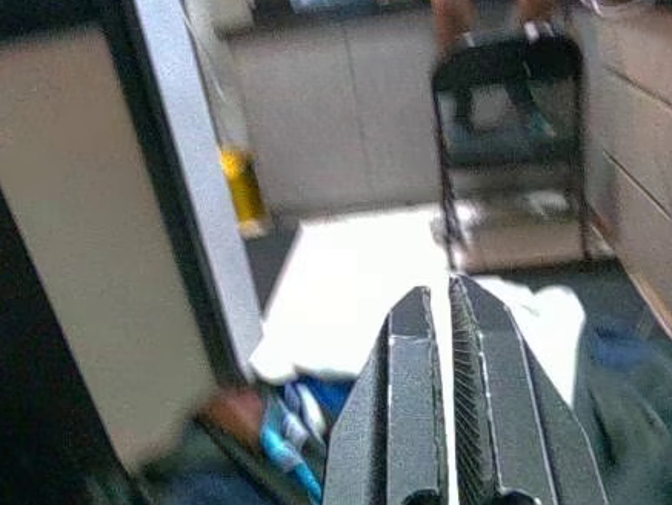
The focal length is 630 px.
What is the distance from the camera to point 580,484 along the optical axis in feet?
0.23

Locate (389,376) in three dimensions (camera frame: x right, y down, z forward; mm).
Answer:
(7, 17, 85)

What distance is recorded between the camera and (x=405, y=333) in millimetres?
91

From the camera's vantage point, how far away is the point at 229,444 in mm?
279

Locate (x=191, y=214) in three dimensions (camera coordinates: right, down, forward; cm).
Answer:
(-26.1, -6.9, 113.4)

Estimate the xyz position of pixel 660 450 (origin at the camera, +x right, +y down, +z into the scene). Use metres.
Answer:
(0.119, 0.072, 0.225)

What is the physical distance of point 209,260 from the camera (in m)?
1.20

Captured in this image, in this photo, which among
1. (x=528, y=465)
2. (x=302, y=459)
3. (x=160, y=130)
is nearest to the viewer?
(x=528, y=465)

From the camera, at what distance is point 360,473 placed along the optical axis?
0.07 meters

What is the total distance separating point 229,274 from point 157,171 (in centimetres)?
32.8

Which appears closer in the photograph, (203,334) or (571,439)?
(571,439)

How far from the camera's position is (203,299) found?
1.17 meters

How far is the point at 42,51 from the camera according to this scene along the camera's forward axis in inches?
32.06

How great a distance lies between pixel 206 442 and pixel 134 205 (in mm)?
742

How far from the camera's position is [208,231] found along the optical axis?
3.916ft

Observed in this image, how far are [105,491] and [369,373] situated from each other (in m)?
0.24

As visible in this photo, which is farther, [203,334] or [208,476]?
[203,334]

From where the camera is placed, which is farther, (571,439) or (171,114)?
(171,114)

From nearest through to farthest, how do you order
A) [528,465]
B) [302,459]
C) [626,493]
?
[528,465] < [626,493] < [302,459]

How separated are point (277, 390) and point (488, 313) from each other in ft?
0.76

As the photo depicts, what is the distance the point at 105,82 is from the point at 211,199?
34.8cm

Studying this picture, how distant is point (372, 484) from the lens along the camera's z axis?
0.07m

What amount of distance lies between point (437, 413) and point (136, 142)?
970 millimetres
